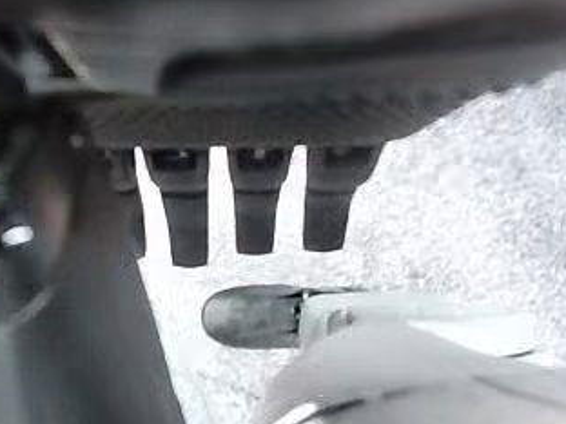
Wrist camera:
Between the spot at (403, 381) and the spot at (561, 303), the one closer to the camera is the spot at (403, 381).
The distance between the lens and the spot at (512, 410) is 11.2 cm.
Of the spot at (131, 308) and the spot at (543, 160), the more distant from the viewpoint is the spot at (543, 160).
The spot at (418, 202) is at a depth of 55.7 cm.
